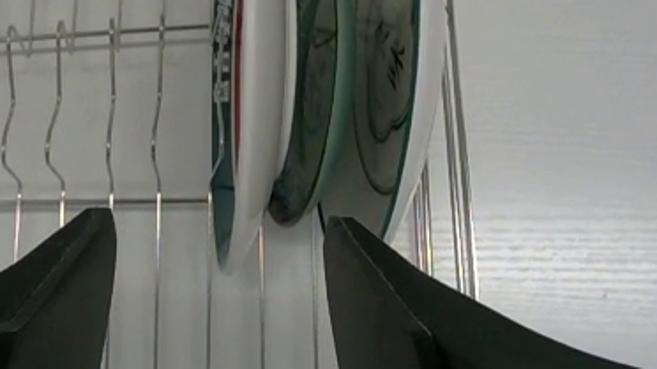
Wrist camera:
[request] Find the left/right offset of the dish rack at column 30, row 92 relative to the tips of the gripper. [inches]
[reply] 5.0 to the left
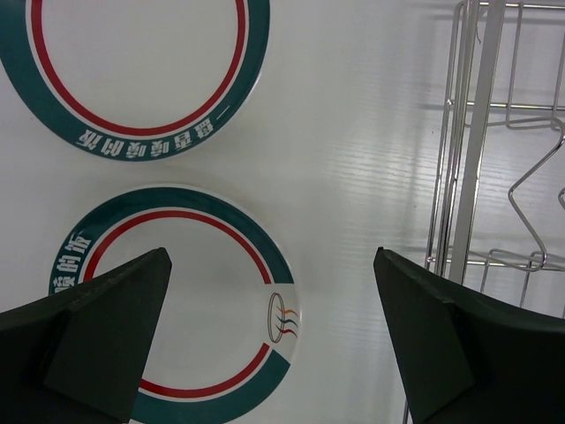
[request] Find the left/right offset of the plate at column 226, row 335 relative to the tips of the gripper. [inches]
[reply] 1.6 to the left
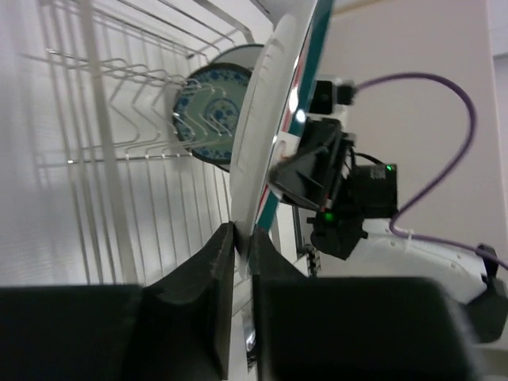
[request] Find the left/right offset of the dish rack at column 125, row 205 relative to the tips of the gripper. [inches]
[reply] 6.2 to the left
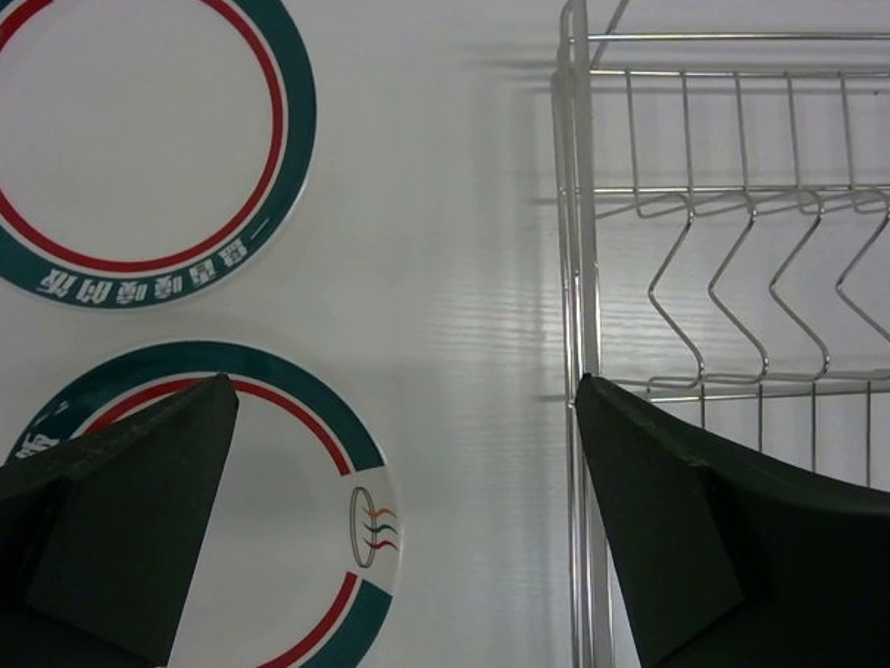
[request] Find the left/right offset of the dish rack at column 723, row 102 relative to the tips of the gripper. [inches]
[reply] 7.0 to the right
